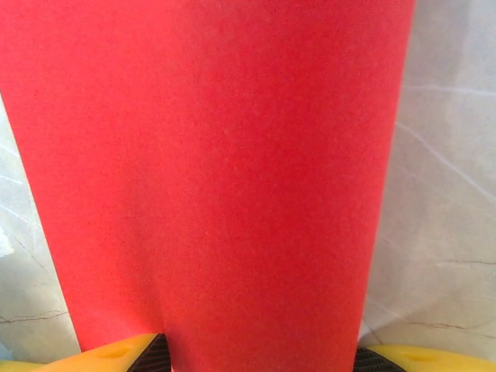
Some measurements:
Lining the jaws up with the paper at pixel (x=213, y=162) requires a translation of 11 millimeters left and 52 millimeters up.
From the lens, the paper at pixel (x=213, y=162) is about 68 millimeters away.
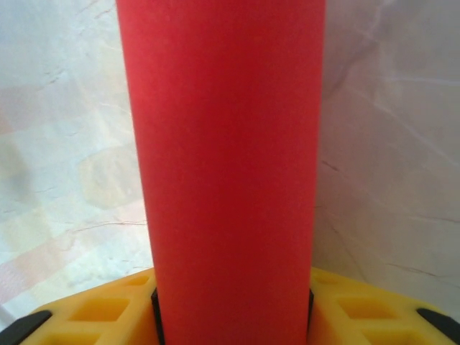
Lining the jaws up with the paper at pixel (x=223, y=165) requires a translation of 2 millimeters left and 51 millimeters up.
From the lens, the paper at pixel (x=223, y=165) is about 51 millimeters away.
